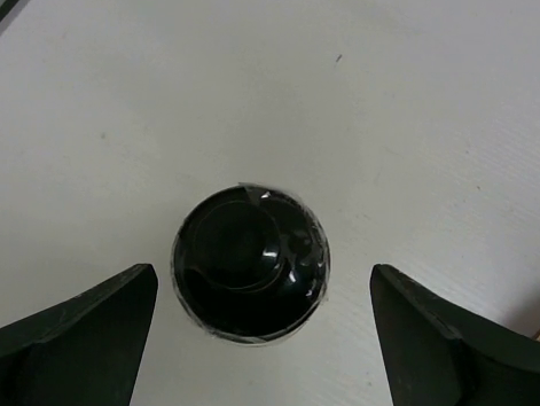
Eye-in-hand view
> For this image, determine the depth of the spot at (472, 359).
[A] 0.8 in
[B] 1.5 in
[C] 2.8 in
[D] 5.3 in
C
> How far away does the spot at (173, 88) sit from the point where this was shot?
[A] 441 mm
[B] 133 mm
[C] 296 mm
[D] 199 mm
C
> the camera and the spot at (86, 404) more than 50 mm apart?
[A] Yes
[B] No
A
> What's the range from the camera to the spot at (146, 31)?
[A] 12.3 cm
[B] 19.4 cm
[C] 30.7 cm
C
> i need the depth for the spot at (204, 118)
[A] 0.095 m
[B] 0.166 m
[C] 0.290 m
C
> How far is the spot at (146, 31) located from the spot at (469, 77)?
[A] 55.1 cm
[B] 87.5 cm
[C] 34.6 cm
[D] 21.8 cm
D
